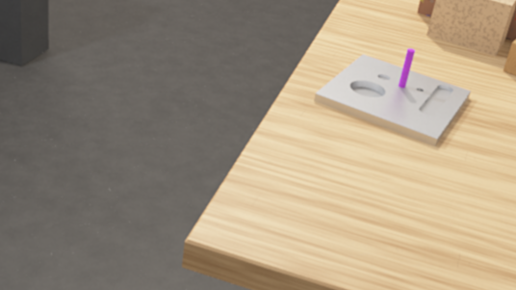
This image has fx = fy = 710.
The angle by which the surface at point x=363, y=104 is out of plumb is 89 deg.
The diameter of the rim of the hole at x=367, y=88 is 1.7in.
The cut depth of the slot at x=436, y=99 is 0.2in.
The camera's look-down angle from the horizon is 31 deg.
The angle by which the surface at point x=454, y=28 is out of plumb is 0 deg.
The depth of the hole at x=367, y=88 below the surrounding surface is 0.3in.
